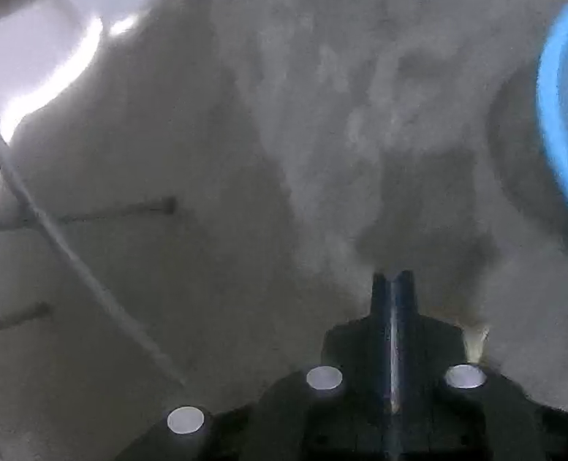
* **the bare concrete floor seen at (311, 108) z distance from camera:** 0.578 metres
